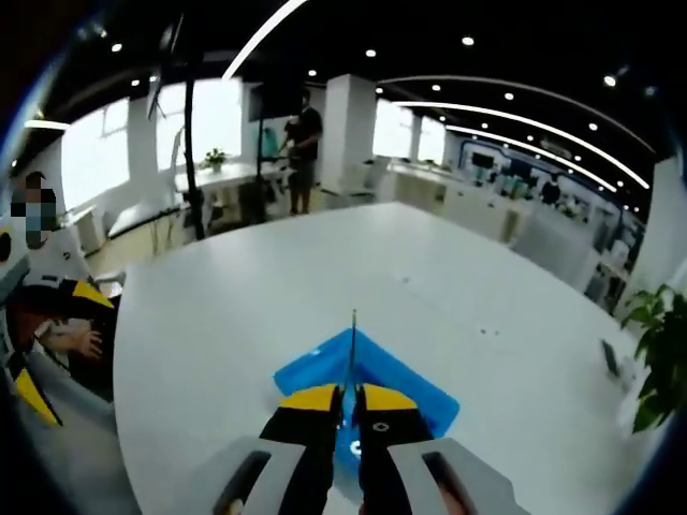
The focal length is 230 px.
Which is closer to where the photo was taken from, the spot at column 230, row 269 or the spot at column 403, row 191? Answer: That's the spot at column 230, row 269.
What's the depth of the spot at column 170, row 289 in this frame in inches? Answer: Its depth is about 15.2 inches.
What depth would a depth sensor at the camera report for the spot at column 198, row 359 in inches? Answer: It's 10.4 inches away.
